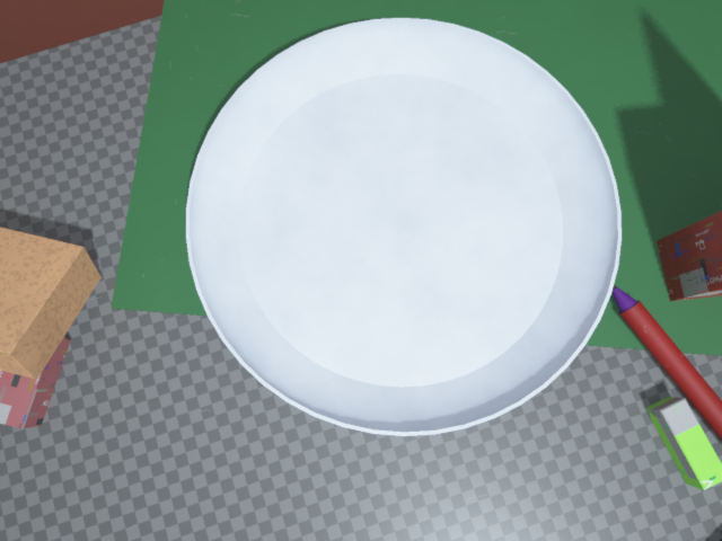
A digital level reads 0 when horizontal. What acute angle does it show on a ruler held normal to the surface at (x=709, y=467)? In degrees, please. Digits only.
90
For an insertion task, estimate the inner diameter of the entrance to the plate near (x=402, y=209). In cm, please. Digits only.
27.4
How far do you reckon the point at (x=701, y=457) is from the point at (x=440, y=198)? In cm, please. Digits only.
22.7
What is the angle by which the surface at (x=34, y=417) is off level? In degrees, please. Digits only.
90
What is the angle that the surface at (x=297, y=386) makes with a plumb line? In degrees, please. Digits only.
46
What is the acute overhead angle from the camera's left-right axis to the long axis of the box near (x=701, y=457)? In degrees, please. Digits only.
66
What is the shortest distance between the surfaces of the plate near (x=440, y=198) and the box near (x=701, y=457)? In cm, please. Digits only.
6.4
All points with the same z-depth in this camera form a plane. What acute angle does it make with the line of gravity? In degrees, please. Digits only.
79
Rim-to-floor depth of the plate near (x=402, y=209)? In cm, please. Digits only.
2.5
